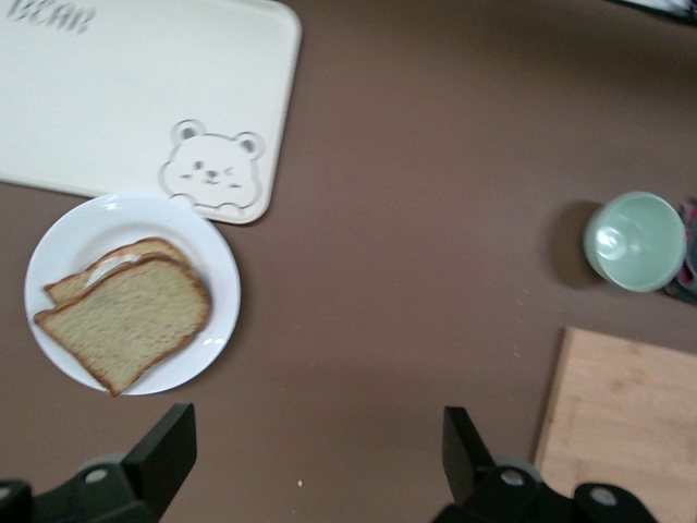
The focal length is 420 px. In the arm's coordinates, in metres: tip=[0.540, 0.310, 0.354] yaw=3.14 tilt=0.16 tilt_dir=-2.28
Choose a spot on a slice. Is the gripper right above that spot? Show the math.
Slice: pixel (126, 323)
Going straight down, the gripper lands at: (309, 314)
Error right in the image ~ -0.193 m
Error up in the image ~ 0.003 m
Image right, in the arm's axes = (cos(yaw), sin(yaw)) = (cos(3.14), sin(3.14)) = (-1.000, 0.002)
Image up, in the arm's axes = (-sin(yaw), cos(yaw)) = (-0.002, -1.000)
Move = error right * image right + error up * image up = -0.193 * (-1.000, 0.002) + 0.003 * (-0.002, -1.000) = (0.193, -0.003) m
New position = tip + move = (0.540, 0.310) + (0.193, -0.003) = (0.733, 0.307) m
Length of the move = sqrt(0.193**2 + (-0.003)**2) = 0.193 m
Lined up (within 0.02 m)? 0.193 >= 0.02, so no
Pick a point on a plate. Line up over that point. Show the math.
Plate: pixel (65, 245)
Going straight down, the gripper lands at: (309, 314)
Error right in the image ~ -0.269 m
Error up in the image ~ 0.088 m
Image right, in the arm's axes = (cos(yaw), sin(yaw)) = (cos(3.14), sin(3.14)) = (-1.000, 0.002)
Image up, in the arm's axes = (-sin(yaw), cos(yaw)) = (-0.002, -1.000)
Move = error right * image right + error up * image up = -0.269 * (-1.000, 0.002) + 0.088 * (-0.002, -1.000) = (0.269, -0.089) m
New position = tip + move = (0.540, 0.310) + (0.269, -0.089) = (0.809, 0.221) m
Length of the move = sqrt(0.269**2 + (-0.089)**2) = 0.283 m
Lined up before the move (within 0.02 m)? 0.283 >= 0.02, so no
